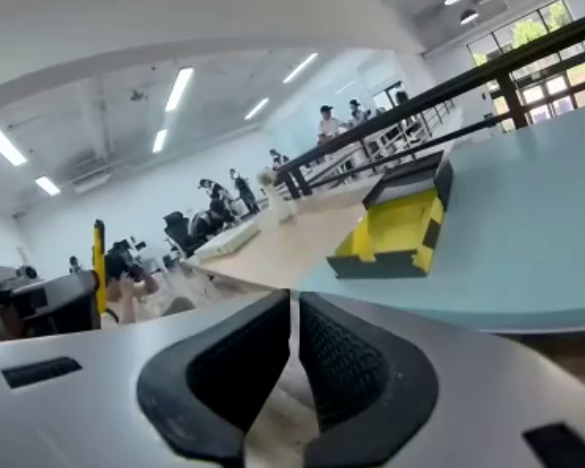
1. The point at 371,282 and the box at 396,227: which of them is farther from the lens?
The box at 396,227.
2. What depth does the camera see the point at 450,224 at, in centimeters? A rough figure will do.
The depth is 44 centimeters.
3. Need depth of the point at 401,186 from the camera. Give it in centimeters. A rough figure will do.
Maybe 60 centimeters.
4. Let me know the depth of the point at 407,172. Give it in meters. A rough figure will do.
0.64 meters, roughly.
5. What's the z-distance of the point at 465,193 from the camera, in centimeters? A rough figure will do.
The camera is 50 centimeters from the point at 465,193.
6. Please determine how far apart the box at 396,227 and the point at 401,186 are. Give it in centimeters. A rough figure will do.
About 13 centimeters, straight-line.
